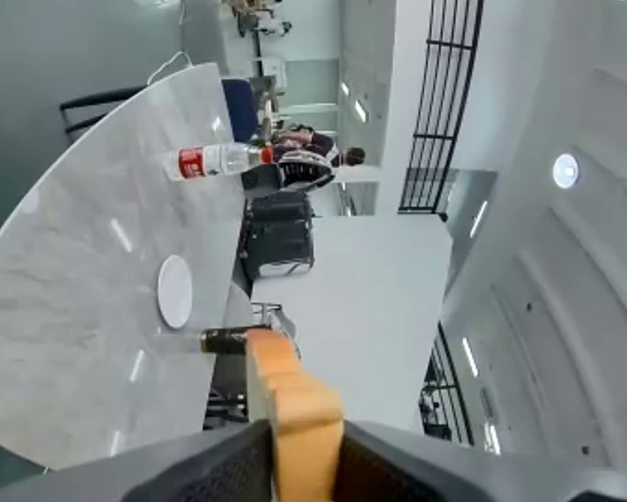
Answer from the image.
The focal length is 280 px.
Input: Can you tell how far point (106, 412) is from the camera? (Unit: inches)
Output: Maybe 13.1 in.
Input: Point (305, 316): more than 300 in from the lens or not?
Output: No.
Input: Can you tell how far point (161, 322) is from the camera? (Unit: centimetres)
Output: That's 53.0 cm.
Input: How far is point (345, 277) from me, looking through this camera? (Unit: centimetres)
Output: It's roughly 404.4 cm from the lens.
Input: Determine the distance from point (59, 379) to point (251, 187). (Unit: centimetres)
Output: Looks like 230.3 cm.
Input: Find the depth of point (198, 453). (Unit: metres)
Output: It's 0.067 m away.
